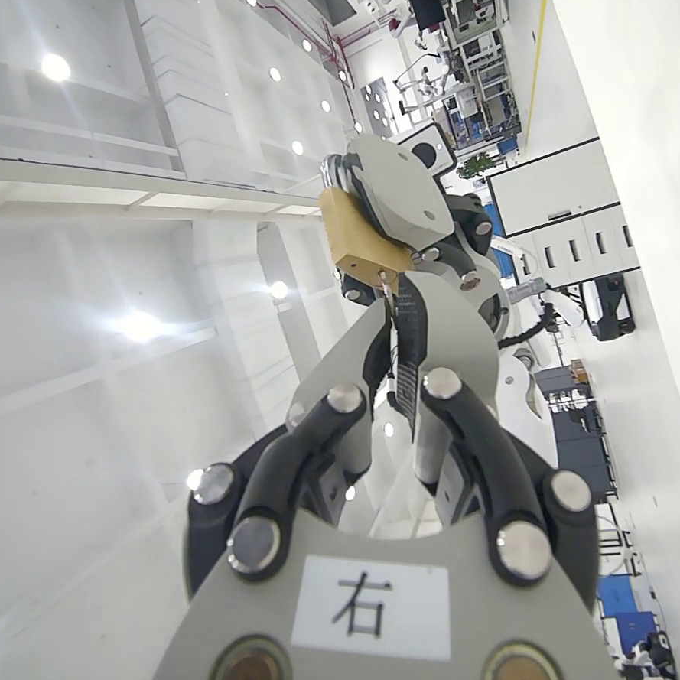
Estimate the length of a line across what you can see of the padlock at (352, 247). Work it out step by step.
Physical span ≈ 2.6 cm
Endpoints: (335, 266), (372, 226)
Span in pixels = √((372 - 335)² + (266 - 226)²) = 54 px
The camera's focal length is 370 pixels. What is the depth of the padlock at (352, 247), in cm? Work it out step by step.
Distance from the camera = focal length · physical span / span in pixels = 370 · 2.6 / 54 = 17.8 cm
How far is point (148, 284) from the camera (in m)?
3.47
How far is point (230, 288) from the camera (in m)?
4.11
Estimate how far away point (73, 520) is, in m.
2.49
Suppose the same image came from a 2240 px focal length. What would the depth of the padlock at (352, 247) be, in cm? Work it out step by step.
Distance from the camera = focal length · physical span / span in pixels = 2240 · 2.6 / 54 = 107.9 cm
